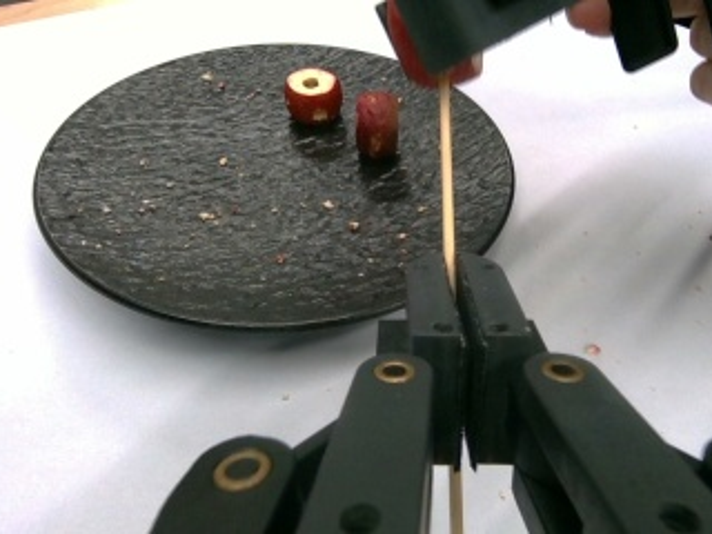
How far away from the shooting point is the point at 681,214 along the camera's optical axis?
23.8cm

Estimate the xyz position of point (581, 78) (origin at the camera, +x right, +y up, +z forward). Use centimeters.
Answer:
(16.3, 13.6, 33.3)

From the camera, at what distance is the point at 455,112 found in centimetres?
26.0

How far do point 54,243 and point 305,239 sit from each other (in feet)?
0.294

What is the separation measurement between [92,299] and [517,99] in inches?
10.57

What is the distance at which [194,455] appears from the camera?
0.156m

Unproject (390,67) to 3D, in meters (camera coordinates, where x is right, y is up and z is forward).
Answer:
(0.021, 0.119, 0.286)

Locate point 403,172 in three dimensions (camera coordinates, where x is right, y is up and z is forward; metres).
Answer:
(0.024, 0.047, 0.237)

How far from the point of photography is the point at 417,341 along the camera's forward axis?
7.7cm

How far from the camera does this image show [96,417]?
0.538ft

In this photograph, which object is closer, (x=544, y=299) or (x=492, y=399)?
(x=492, y=399)

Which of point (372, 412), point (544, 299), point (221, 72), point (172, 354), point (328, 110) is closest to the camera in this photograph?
point (372, 412)

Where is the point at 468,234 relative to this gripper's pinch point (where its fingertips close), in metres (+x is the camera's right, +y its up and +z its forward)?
(0.026, 0.021, 0.085)

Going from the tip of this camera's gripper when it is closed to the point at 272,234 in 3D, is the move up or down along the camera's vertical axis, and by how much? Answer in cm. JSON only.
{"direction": "up", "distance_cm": 2.1}

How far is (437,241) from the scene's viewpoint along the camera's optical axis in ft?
0.655

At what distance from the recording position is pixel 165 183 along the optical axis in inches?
8.77

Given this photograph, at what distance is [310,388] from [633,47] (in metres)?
0.152

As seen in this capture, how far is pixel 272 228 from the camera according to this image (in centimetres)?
20.9

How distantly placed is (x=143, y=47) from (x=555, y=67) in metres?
0.286

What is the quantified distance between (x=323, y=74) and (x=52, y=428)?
198 millimetres

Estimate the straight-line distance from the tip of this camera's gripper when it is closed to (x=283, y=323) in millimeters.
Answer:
68

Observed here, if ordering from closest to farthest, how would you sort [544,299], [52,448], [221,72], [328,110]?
[52,448]
[544,299]
[328,110]
[221,72]

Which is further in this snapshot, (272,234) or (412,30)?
(272,234)

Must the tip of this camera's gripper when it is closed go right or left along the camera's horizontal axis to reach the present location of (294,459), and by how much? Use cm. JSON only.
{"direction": "left", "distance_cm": 2.8}

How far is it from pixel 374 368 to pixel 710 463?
0.146ft

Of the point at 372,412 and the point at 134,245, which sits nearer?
the point at 372,412

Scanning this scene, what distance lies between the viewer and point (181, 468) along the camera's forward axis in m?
0.154
